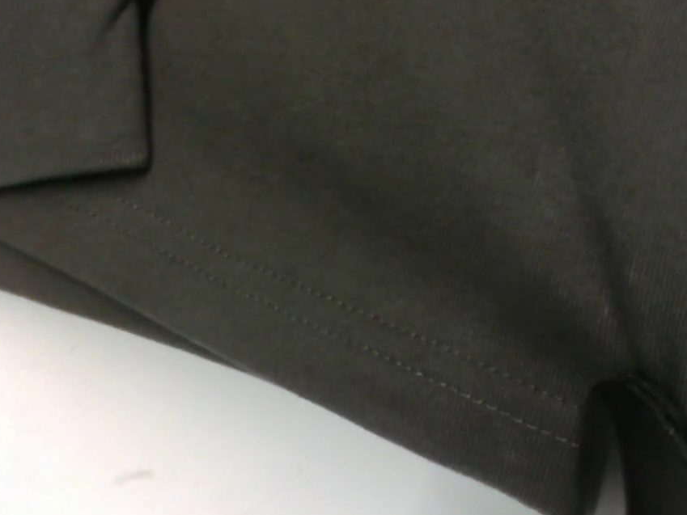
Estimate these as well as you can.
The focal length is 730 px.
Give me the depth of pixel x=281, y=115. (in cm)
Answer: About 21.7 centimetres.
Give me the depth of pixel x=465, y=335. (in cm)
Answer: About 18.4 centimetres.
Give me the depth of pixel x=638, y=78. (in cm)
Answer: About 17.6 centimetres.
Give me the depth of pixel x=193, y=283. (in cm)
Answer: About 22.1 centimetres.
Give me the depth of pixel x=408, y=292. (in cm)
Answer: About 19.8 centimetres.
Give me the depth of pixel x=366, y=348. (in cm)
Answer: About 19.5 centimetres.
